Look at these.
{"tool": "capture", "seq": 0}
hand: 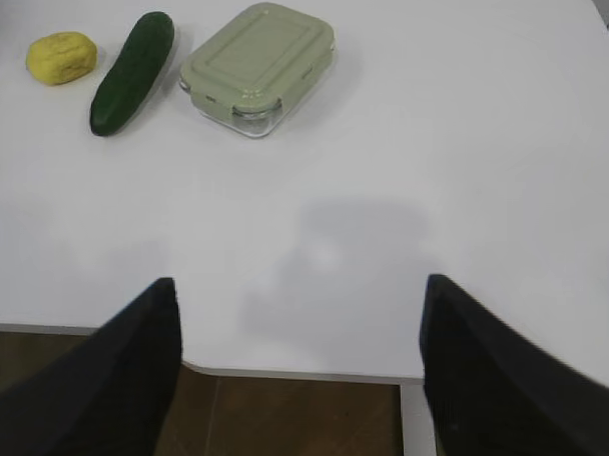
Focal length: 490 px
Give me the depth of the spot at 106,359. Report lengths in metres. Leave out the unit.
0.082
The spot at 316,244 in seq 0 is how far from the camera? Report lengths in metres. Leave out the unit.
0.396
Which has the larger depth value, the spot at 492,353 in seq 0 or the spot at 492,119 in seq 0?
spot at 492,119 in seq 0
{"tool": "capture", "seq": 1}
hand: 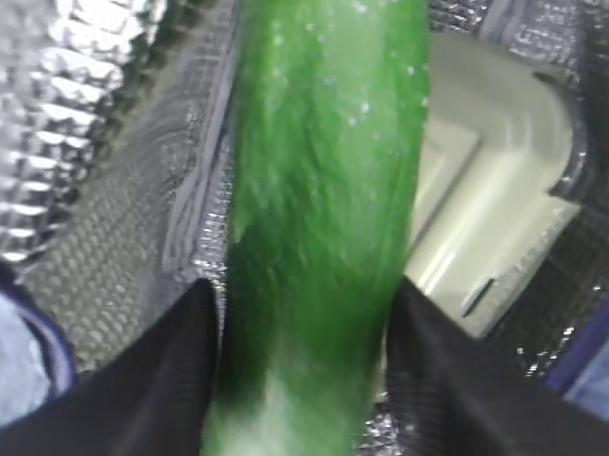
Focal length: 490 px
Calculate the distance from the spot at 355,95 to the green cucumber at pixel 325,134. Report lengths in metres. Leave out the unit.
0.008
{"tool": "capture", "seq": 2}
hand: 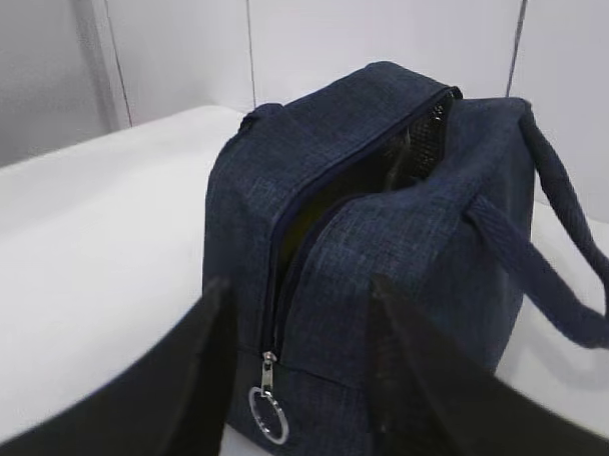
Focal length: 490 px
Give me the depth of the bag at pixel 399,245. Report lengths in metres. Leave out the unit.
0.190
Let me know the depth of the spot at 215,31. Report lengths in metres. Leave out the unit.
0.777
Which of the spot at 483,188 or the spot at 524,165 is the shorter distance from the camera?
spot at 483,188
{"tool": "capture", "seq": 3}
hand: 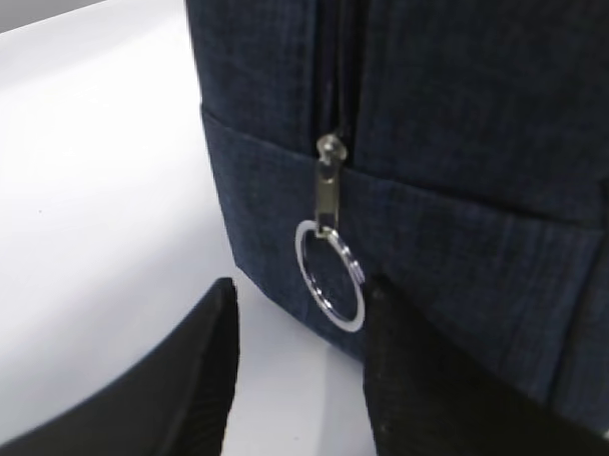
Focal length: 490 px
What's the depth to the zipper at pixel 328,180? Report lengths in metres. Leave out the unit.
0.113
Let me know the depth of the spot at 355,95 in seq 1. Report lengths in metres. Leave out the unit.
0.079
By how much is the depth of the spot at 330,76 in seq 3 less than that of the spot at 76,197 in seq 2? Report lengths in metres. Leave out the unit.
0.493
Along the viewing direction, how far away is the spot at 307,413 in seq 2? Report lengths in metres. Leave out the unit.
0.255
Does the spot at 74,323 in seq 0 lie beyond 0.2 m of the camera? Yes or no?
yes
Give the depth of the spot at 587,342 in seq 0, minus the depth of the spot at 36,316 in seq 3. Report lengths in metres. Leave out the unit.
0.140
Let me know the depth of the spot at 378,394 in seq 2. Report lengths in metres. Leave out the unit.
0.104
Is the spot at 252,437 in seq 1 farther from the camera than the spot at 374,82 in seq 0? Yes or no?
no
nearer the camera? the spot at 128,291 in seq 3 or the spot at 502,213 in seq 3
spot at 502,213 in seq 3
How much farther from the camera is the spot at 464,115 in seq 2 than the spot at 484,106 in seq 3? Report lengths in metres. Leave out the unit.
0.210
